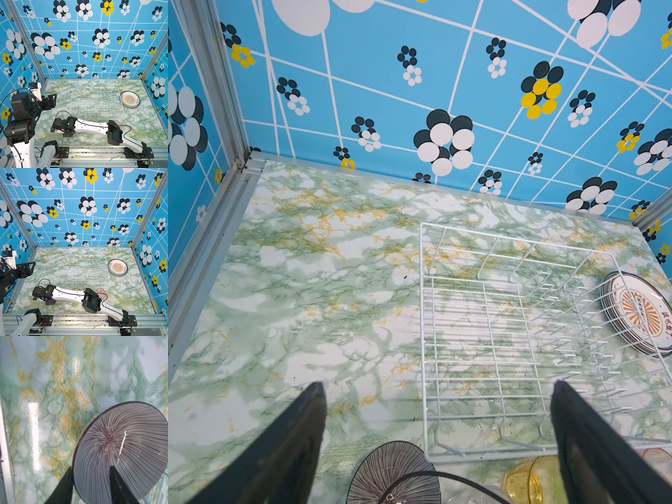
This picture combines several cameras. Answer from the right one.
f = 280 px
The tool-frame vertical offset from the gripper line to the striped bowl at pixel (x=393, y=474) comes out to 34 centimetres down.
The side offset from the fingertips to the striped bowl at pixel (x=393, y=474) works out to 5 centimetres to the left.
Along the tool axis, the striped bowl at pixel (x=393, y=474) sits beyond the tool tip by 14 centimetres.
